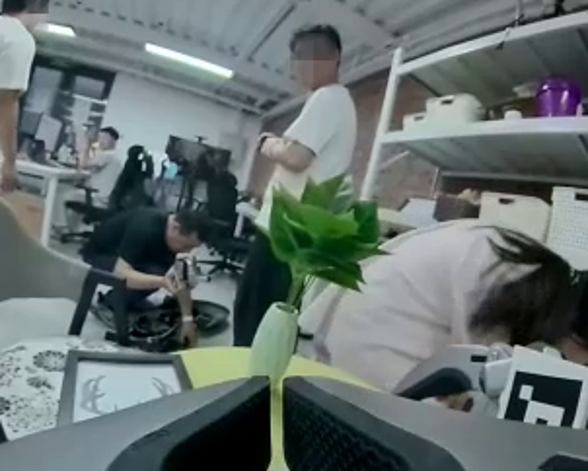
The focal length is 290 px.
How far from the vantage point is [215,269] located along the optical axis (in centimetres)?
315.0

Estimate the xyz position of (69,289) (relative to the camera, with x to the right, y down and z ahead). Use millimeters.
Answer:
(-618, 152, 679)

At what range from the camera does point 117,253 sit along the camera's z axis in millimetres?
1407

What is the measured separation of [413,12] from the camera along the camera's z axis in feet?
7.18

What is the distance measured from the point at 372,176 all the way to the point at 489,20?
59.57 inches

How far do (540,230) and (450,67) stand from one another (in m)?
0.95

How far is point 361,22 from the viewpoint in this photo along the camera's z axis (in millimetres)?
2492

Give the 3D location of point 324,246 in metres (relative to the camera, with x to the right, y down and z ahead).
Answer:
(0.031, 0.011, 0.300)

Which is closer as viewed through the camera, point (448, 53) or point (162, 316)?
point (448, 53)

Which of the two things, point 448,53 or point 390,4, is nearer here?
point 448,53

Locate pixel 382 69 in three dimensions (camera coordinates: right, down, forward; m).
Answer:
(0.918, -1.683, 2.721)

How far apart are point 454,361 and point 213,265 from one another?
120.82 inches

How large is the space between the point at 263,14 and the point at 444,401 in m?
3.61

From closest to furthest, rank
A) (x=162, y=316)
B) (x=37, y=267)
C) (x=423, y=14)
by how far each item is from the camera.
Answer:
(x=37, y=267)
(x=162, y=316)
(x=423, y=14)

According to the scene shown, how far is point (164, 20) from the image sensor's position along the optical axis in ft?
10.05

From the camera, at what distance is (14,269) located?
55.7cm

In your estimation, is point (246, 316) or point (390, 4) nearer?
point (246, 316)

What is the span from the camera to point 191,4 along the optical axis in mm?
2695

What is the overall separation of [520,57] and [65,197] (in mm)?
3618

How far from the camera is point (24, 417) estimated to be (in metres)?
0.35

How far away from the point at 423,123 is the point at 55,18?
183.35 inches

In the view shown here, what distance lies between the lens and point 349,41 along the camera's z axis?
2.91 meters

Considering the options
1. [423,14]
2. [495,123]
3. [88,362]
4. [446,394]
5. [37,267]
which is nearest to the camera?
[446,394]
